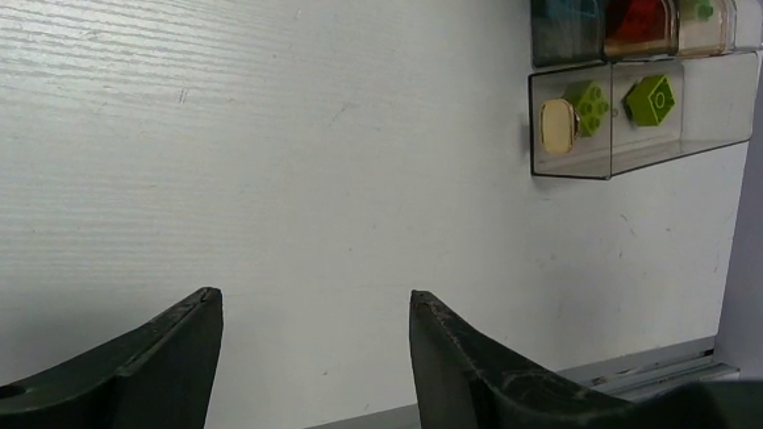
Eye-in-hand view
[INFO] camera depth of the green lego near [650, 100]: 17.1 inches
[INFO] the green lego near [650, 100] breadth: 1.7 inches
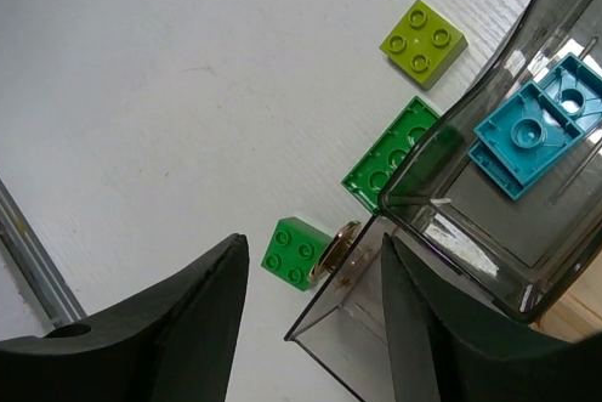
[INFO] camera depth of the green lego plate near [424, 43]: 9.5 inches
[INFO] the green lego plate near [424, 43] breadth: 1.3 inches
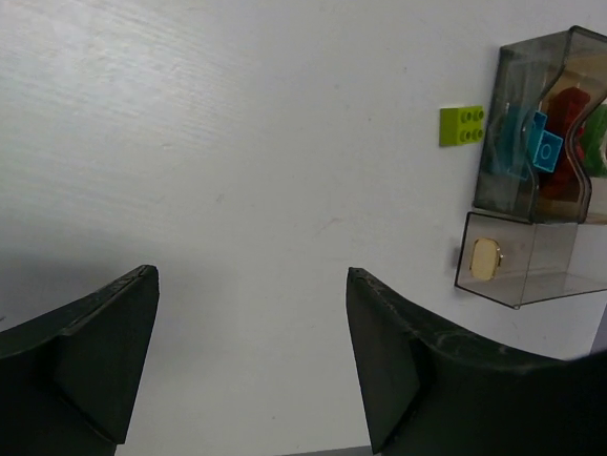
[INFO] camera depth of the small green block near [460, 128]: 13.8 inches
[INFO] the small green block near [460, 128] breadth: 1.5 inches
